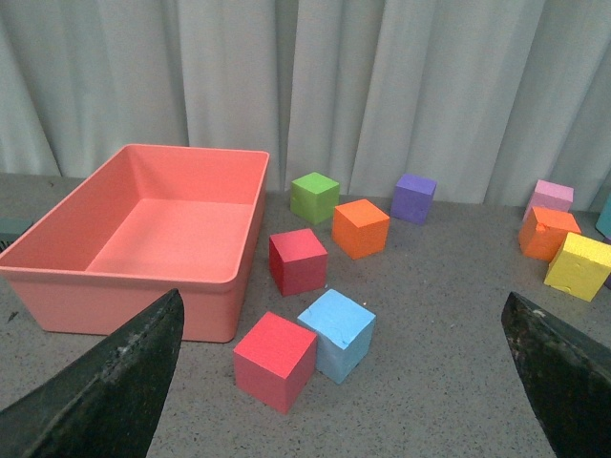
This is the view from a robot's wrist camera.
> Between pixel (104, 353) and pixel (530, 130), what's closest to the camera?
That would be pixel (104, 353).
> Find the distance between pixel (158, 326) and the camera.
The depth is 82 mm.
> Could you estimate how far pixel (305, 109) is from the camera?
That's 648 mm.
